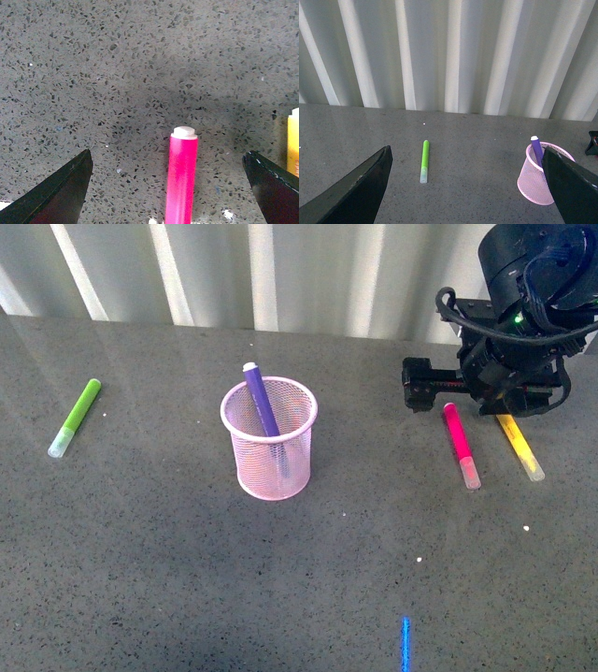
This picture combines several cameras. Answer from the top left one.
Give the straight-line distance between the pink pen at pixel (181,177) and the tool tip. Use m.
0.016 metres
